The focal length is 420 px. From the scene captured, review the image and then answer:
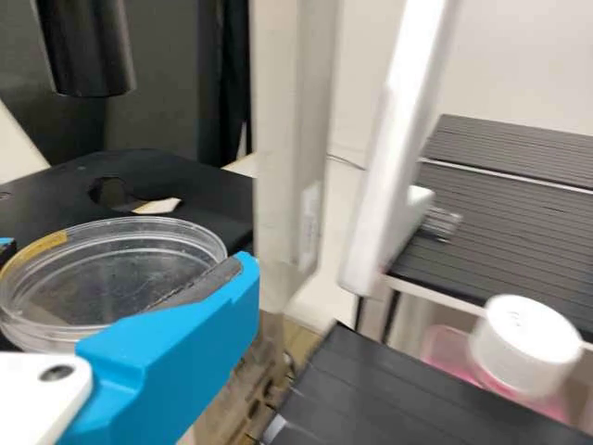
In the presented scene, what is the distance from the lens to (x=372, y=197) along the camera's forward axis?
9.60 inches

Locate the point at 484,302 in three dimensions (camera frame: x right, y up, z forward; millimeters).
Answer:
(120, -51, 268)

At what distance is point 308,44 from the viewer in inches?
7.05

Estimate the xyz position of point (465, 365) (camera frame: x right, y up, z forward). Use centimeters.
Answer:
(9.4, -8.0, 23.3)

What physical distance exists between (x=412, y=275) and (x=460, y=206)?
14.5 cm

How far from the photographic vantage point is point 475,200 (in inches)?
16.18

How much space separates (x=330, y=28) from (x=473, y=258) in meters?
0.205

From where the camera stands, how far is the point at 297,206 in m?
0.216

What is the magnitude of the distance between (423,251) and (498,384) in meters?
0.123

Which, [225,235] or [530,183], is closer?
[225,235]

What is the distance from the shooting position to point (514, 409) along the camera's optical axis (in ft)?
0.633

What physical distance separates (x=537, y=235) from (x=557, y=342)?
0.613 ft

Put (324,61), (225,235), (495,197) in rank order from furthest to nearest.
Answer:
(495,197) > (225,235) > (324,61)

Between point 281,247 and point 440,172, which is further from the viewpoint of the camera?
point 440,172

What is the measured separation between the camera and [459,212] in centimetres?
38.3

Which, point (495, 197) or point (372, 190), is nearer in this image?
point (372, 190)

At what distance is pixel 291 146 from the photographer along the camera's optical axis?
0.643ft

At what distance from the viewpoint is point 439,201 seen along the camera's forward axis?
0.402 metres

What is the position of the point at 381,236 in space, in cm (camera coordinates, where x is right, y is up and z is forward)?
(5.0, -0.9, 24.8)

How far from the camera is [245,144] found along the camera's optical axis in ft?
3.930

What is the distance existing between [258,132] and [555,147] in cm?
54.0

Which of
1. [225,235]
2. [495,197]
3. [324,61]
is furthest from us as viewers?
[495,197]

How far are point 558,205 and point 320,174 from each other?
0.303 meters
